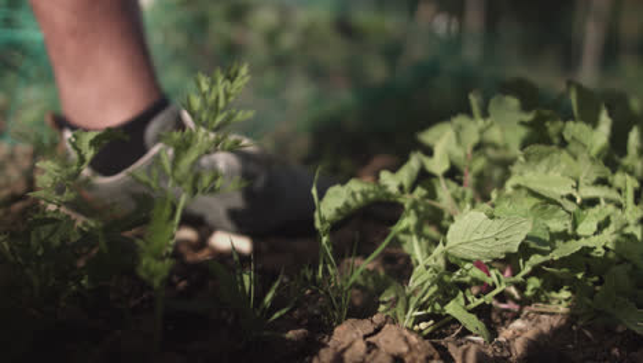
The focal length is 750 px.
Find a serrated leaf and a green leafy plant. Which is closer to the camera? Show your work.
Serrated leaf: pixel (485, 237), depth: about 58.6 cm
Green leafy plant: pixel (183, 172), depth: about 53.2 cm
Compare the depths: 53.2 < 58.6
Closer to the camera: green leafy plant
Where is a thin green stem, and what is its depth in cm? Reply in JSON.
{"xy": [158, 316], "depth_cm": 51.0}
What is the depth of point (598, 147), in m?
0.71
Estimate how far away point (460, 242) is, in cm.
59.7
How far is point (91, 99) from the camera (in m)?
0.83
